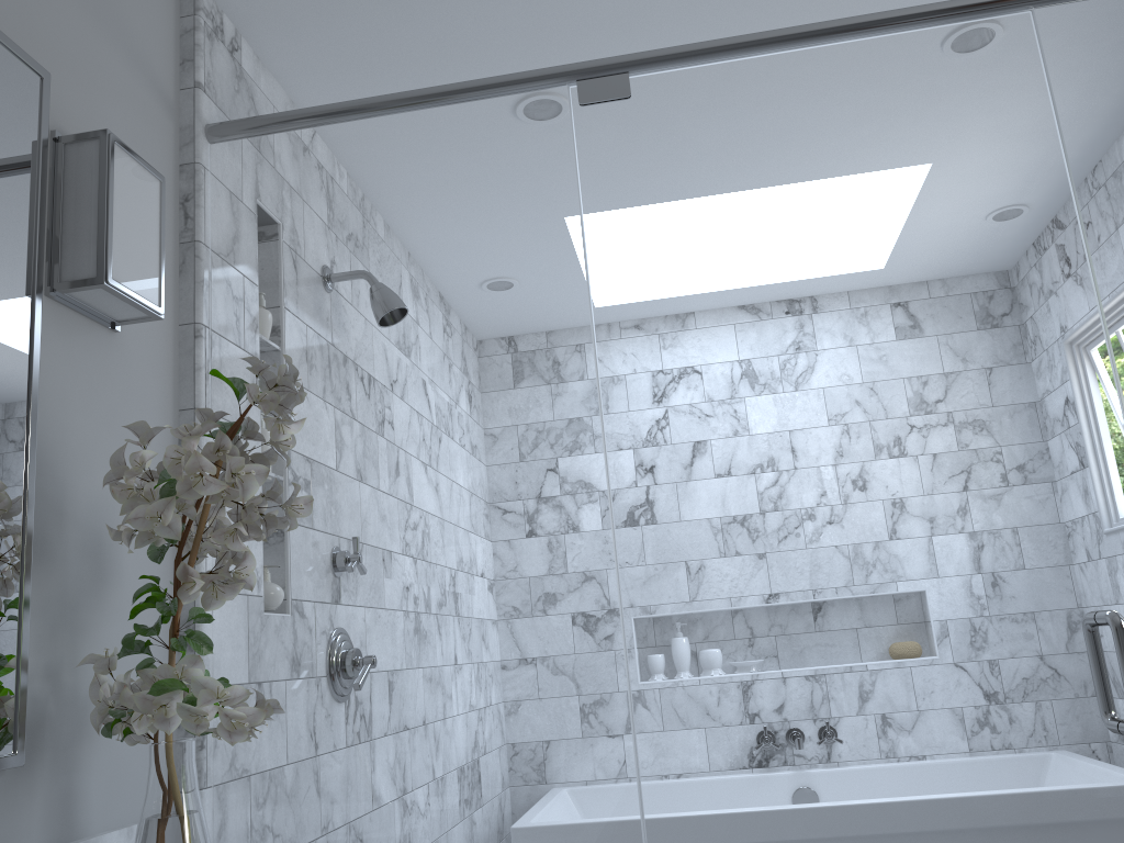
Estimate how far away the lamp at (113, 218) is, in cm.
152.1
